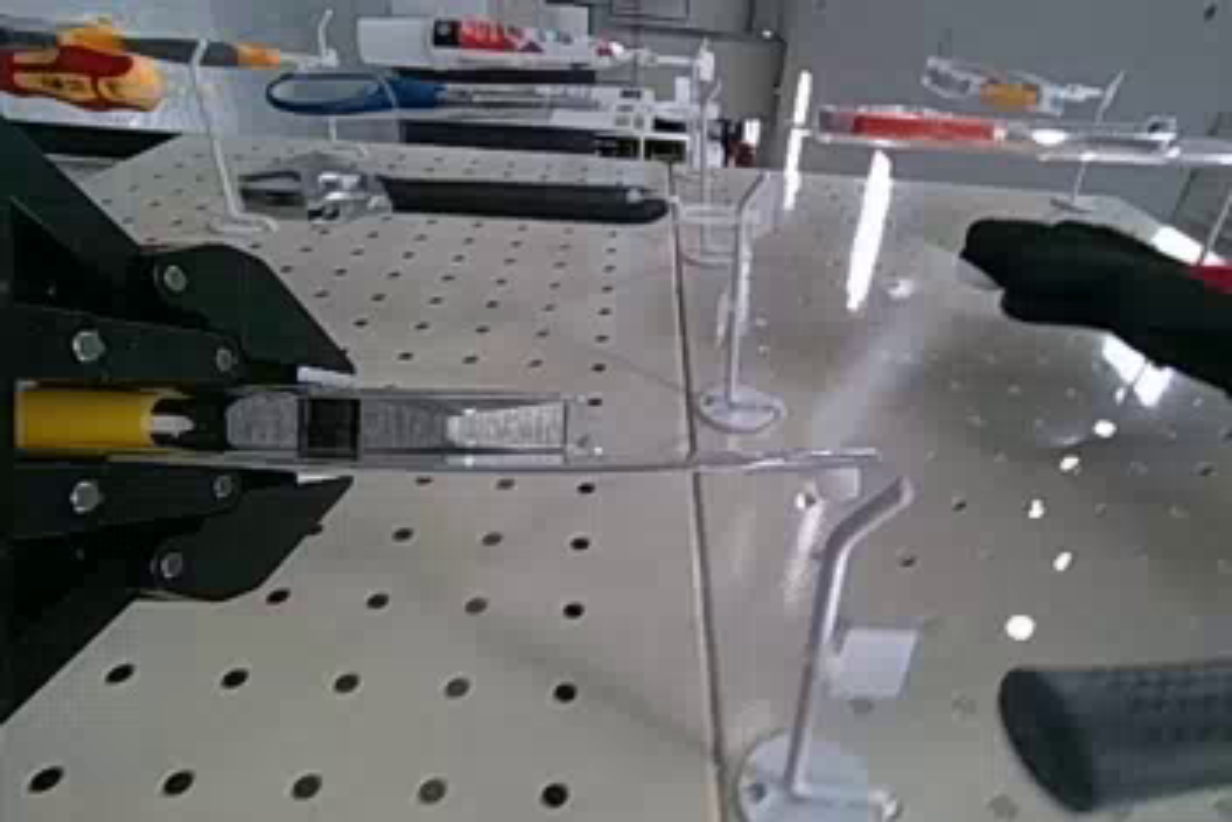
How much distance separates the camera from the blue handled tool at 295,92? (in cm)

39.1 centimeters

